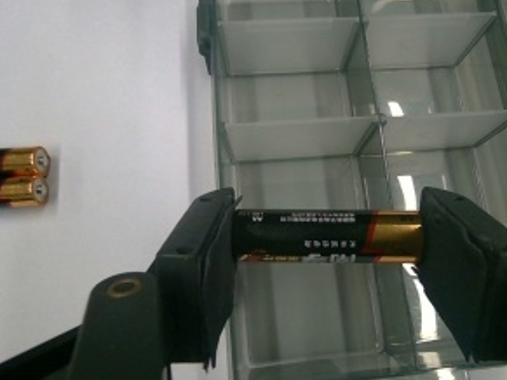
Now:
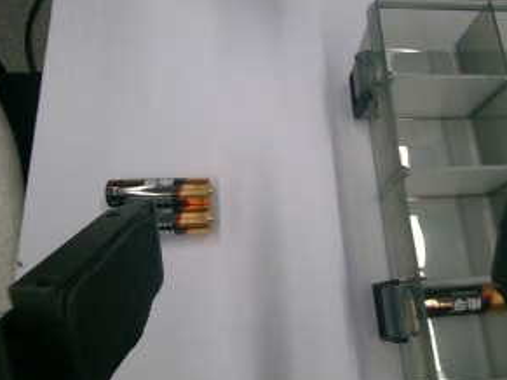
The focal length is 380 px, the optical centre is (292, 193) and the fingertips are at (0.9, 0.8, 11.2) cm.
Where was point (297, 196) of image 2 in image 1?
[143, 163]
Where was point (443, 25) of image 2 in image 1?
out of view
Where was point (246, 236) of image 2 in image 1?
[84, 207]
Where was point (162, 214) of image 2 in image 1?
out of view
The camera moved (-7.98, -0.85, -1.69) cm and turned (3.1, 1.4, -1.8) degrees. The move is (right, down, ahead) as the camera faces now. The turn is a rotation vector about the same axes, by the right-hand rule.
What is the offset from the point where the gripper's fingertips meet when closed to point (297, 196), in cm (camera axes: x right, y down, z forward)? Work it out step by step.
In image 1: (143, 163)
Lens distortion: small
Corrected for the turn = (143, 163) rotated by (-3.1, -1.4, 1.8) degrees = (133, 179)
Disparity in x = 133 - 297 = -164 px
Pixels from centre = 133 - 292 = -159 px
Depth = (focal length · move right - pixels from centre · move ahead) / disparity = (380 · (-7.98) - (-159) · (-1.69)) / (-164) = (-3032.4 - 268.71) / (-164) = -3301.11 / (-164) = 20.1 cm
Right of the camera = (x - centre x) · depth / focal length = (297 - 292) · 20.1 / 380 = 0.3 cm
Down from the camera = (y - centre y) · depth / focal length = (196 - 193) · 20.1 / 380 = 0.2 cm
From the fingertips = (right, down, depth) - fingertips = (0.3, 0.2, 20.1) - (0.9, 0.8, 11.2) = (-0.6, -0.6, 8.9) cm
Between the fingers? no
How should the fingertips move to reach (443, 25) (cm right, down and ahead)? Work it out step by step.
In image 1: out of view, so can't triangulate
Depth by eye ≈ 21.4 cm
Right of the camera = (x - centre x) · depth / focal length = (443 - 292) · 21.4 / 380 = 8.5 cm
Down from the camera = (y - centre y) · depth / focal length = (25 - 193) · 21.4 / 380 = -9.5 cm
From the fingertips = (right, down, depth) - fingertips = (8.5, -9.5, 21.4) - (0.9, 0.8, 11.2) = (7.6, -10.3, 10.2) cm
Between the fingers? no
